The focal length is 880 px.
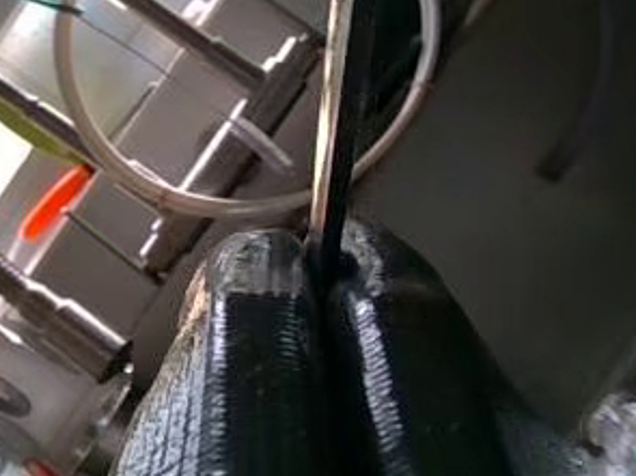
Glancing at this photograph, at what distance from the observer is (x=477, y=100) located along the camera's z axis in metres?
0.54

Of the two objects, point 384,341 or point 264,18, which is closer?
point 384,341

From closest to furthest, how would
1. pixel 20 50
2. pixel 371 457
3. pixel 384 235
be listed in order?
pixel 371 457
pixel 384 235
pixel 20 50

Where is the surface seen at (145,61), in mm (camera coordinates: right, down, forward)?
(-118, -121, 574)

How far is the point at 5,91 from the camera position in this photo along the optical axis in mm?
527

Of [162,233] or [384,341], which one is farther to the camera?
[162,233]

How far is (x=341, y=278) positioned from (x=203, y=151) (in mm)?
508

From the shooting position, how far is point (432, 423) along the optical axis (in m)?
0.06

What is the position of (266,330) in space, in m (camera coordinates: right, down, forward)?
(-0.004, 0.008, 0.071)

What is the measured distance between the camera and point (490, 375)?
0.235ft

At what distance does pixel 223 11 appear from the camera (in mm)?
547

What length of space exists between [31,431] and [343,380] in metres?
0.57

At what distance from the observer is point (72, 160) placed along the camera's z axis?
1.806 ft

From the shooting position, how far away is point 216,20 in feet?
1.80

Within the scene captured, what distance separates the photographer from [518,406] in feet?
0.23

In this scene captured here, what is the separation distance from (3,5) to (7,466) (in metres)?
0.31

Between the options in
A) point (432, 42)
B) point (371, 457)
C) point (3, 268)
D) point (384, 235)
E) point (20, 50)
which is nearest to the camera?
point (371, 457)

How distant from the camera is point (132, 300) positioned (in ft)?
1.91

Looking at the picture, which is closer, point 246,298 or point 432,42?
point 246,298

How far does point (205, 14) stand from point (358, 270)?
0.50 meters

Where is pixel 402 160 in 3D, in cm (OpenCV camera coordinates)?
(5.2, -4.9, 54.0)

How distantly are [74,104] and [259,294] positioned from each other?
1.577 ft

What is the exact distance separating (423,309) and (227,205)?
45.2 centimetres
